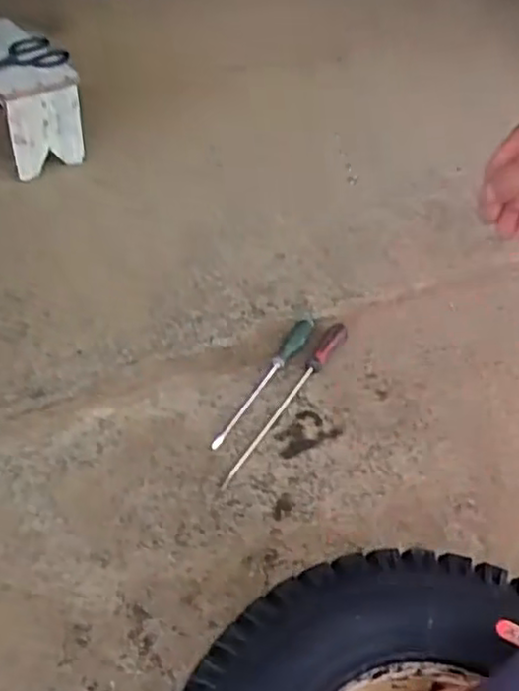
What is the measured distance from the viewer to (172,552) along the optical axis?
3.019ft

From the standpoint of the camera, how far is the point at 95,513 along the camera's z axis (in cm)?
95.6

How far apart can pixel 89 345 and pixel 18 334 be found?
122mm

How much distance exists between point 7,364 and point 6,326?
81mm

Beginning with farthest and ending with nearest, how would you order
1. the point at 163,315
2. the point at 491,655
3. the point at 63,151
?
the point at 63,151, the point at 163,315, the point at 491,655

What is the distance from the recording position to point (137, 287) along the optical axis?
123.8 cm

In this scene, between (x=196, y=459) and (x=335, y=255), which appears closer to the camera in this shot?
(x=196, y=459)

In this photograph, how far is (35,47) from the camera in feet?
4.600

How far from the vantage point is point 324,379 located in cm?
116.8

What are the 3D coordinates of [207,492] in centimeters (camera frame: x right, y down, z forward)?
(-7.6, 21.4, 98.7)

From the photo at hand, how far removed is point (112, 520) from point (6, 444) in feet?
0.719

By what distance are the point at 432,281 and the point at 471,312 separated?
0.099 meters

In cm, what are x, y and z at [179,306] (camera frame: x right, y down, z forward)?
(-14.4, -7.0, 124.7)

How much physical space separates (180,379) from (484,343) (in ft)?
1.868

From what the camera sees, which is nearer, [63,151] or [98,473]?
[98,473]

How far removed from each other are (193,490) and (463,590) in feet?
1.353

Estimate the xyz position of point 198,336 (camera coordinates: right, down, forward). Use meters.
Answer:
(-0.105, -0.016, 1.186)

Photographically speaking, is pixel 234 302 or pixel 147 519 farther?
pixel 234 302

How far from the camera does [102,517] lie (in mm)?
951

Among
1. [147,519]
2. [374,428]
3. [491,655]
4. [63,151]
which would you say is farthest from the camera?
[63,151]

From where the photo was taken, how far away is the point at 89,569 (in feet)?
2.942

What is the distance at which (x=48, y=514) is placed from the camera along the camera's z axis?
0.949m

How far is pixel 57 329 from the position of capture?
1.164 metres
